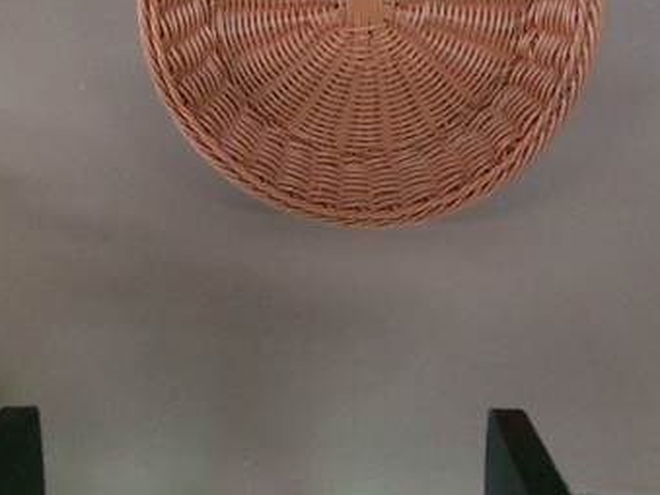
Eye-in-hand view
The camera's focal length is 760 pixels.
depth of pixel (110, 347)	65 cm
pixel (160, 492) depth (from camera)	71 cm
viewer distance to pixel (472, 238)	58 cm
